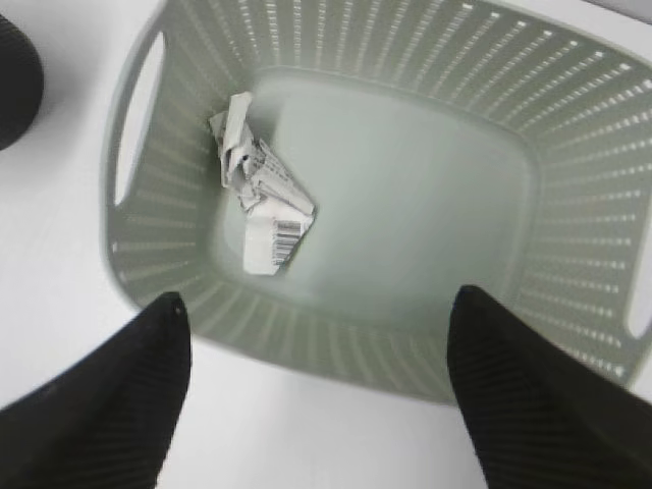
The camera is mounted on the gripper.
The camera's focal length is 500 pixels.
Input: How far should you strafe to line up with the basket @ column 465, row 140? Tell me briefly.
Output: From here, 0.079 m to the right.
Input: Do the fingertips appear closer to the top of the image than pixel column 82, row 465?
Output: Yes.
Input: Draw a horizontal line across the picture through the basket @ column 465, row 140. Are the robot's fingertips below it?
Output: Yes.
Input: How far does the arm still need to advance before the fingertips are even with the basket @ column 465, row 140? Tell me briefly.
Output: Estimated 0.163 m.
